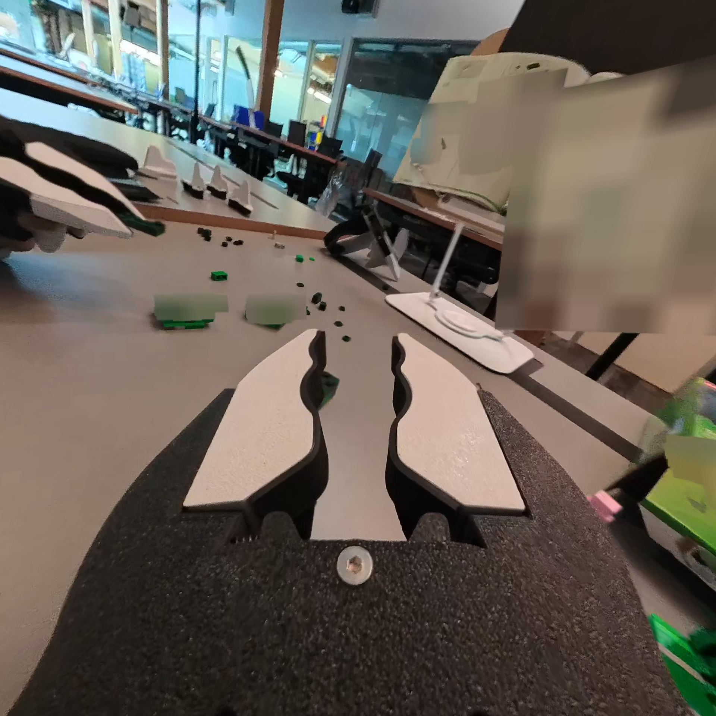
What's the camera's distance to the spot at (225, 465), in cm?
7.0
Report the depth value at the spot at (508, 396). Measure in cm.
35.4
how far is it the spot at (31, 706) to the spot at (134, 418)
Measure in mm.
173
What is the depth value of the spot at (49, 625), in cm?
10.7
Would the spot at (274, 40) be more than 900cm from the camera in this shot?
No
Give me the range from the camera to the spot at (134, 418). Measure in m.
0.184
